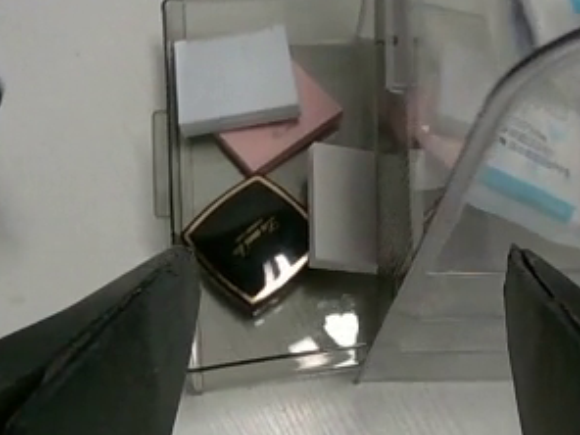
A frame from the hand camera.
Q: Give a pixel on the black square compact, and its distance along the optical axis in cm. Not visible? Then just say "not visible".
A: x=249, y=243, 44.7 cm
